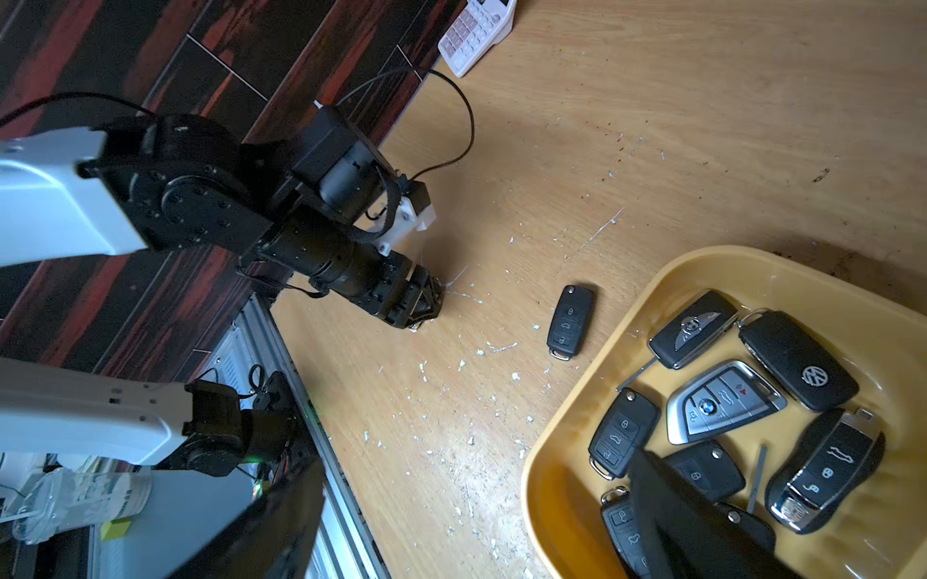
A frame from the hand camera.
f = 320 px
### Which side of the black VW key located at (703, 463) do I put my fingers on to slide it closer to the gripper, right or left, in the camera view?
Right.

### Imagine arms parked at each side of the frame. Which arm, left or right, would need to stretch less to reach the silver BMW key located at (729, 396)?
Right.

